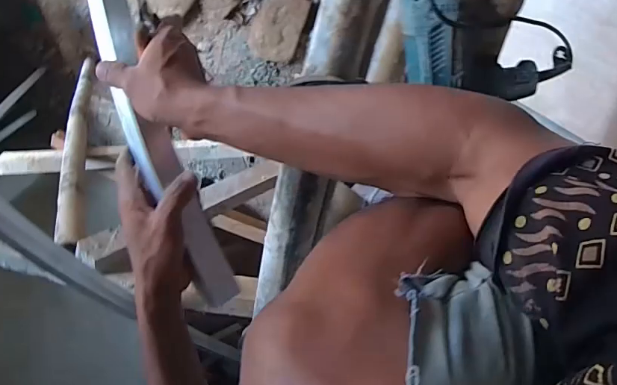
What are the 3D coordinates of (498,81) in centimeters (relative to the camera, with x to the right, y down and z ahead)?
(21.7, -12.6, 48.5)

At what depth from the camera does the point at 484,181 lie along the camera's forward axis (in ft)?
0.847

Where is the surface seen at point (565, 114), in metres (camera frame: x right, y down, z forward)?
(0.703, -0.202, 1.109)

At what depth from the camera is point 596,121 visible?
101.9 cm

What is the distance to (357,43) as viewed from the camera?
49.6 centimetres

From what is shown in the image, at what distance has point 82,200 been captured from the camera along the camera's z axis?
89.2 centimetres

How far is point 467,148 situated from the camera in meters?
0.264

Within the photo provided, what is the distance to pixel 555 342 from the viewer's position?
6.31 inches

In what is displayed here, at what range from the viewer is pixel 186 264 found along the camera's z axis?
0.453 meters

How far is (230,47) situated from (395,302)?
6.295ft

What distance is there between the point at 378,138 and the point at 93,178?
90.4 cm

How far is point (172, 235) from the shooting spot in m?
0.428

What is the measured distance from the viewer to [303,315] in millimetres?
191

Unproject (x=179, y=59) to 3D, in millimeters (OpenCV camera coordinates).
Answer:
(-124, -115, 404)
